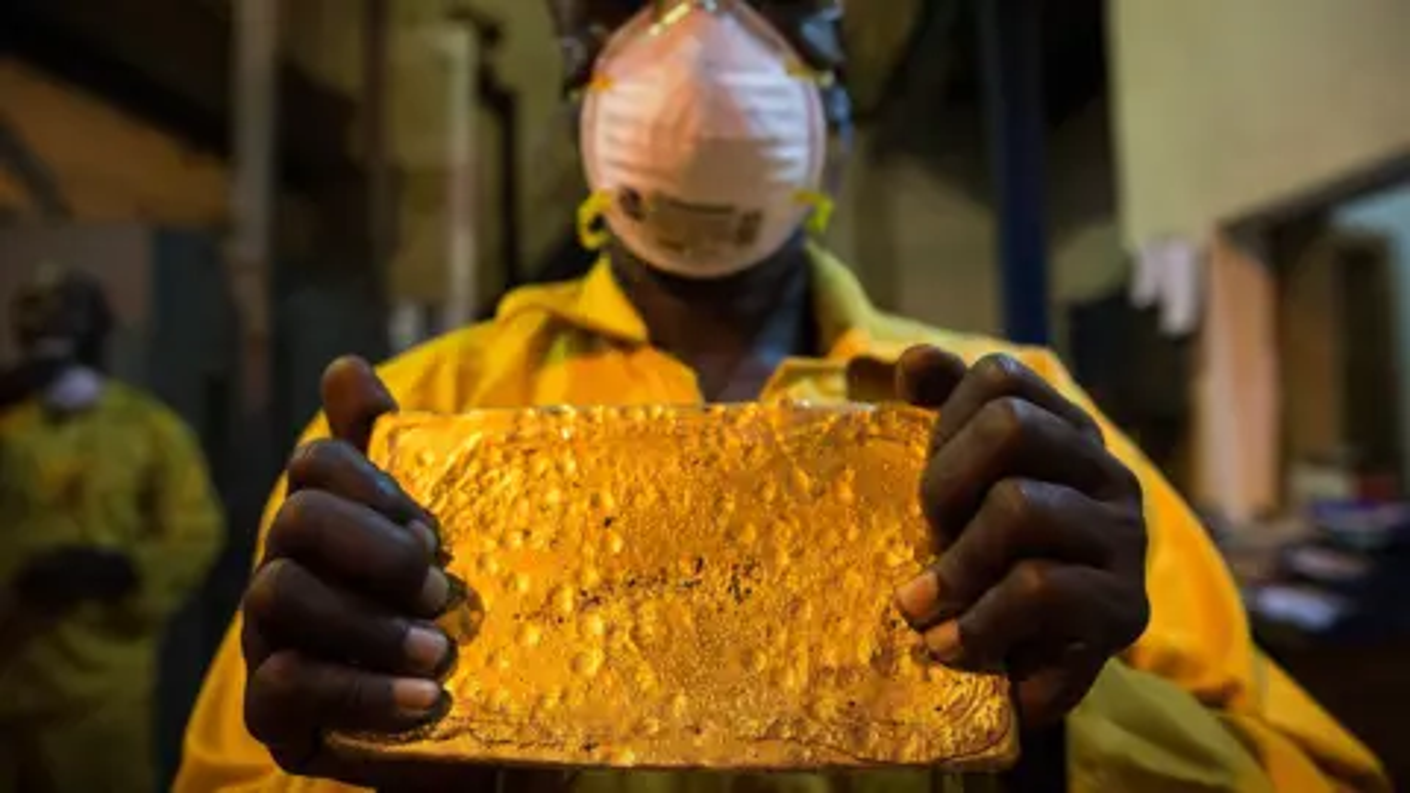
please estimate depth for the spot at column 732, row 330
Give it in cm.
I'd estimate 86.7 cm.
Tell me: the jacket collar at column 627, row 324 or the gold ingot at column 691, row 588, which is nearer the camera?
Should be the gold ingot.
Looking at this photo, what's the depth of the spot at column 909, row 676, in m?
The depth is 0.667 m.
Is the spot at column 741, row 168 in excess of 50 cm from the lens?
Yes.
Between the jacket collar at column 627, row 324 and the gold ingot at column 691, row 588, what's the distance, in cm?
They're about 20.8 cm apart.
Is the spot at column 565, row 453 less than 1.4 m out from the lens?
Yes.
